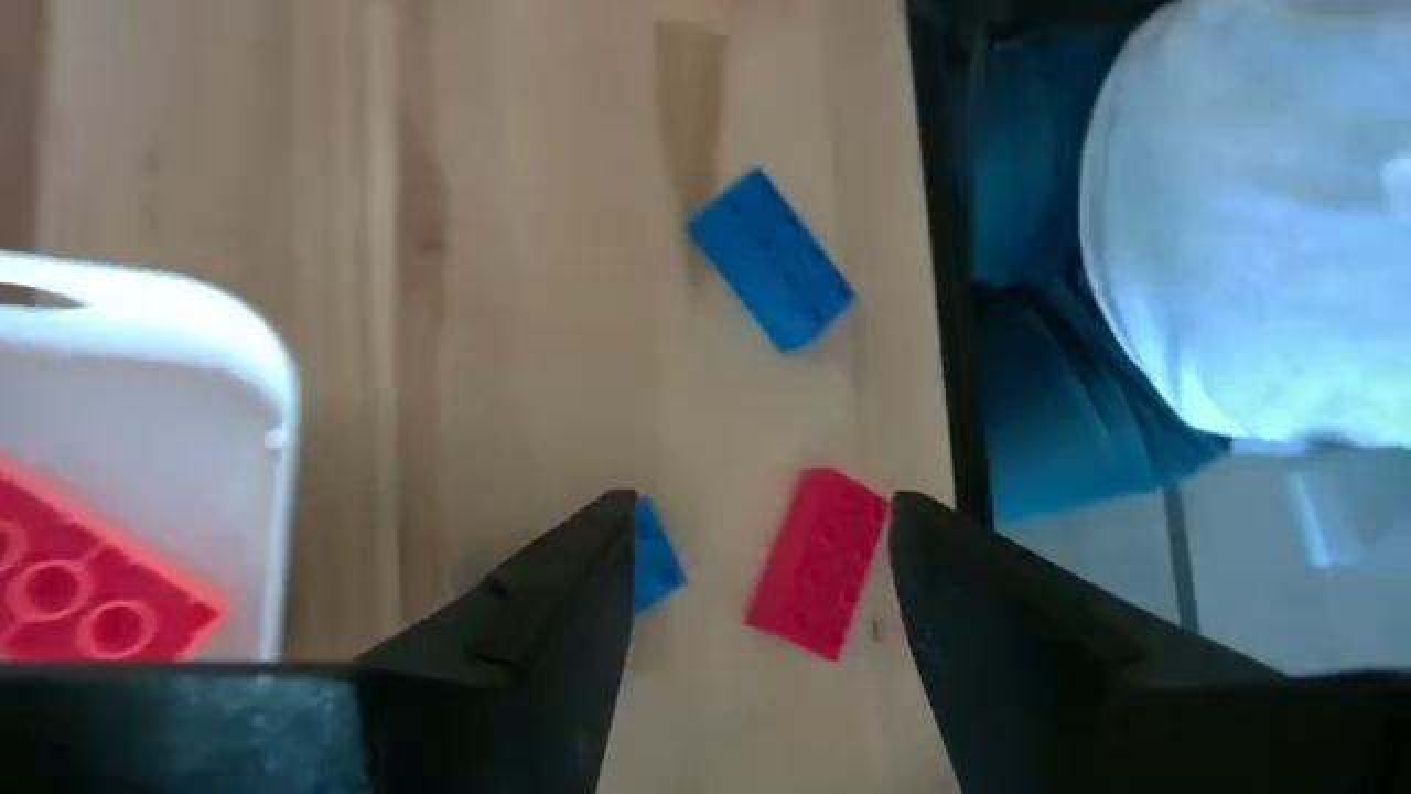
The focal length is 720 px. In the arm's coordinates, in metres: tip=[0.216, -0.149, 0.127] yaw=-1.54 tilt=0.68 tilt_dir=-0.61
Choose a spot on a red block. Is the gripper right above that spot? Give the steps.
Red block: at (821, 561)
Where the gripper would land: (558, 530)
Offset right in the image: about 0.099 m
Offset up in the image: about -0.011 m
Image right, in the arm's axes = (cos(yaw), sin(yaw)) = (cos(-1.54), sin(-1.54)) = (0.031, -1.000)
Image up, in the arm's axes = (-sin(yaw), cos(yaw)) = (1.000, 0.031)
Move = offset right * image right + offset up * image up = 0.099 * (0.031, -1.000) + (-0.011) * (1.000, 0.031) = (-0.008, -0.099) m
Target = tip + move = (0.216, -0.149) + (-0.008, -0.099) = (0.208, -0.248) m
Distance to move = sqrt((-0.008)^2 + (-0.099)^2) = 0.099 m
Lined up (within 0.02 m)? 0.099 >= 0.02, so no
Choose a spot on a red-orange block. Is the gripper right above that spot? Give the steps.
Red-orange block: at (89, 585)
Where the gripper would land: (558, 530)
Offset right in the image: about -0.114 m
Offset up in the image: about -0.013 m
Image right, in the arm's axes = (cos(yaw), sin(yaw)) = (cos(-1.54), sin(-1.54)) = (0.031, -1.000)
Image up, in the arm's axes = (-sin(yaw), cos(yaw)) = (1.000, 0.031)
Move = offset right * image right + offset up * image up = -0.114 * (0.031, -1.000) + (-0.013) * (1.000, 0.031) = (-0.017, 0.114) m
Target = tip + move = (0.216, -0.149) + (-0.017, 0.114) = (0.199, -0.035) m
Distance to move = sqrt((-0.017)^2 + 0.114^2) = 0.115 m
Lined up (within 0.02 m)? 0.115 >= 0.02, so no
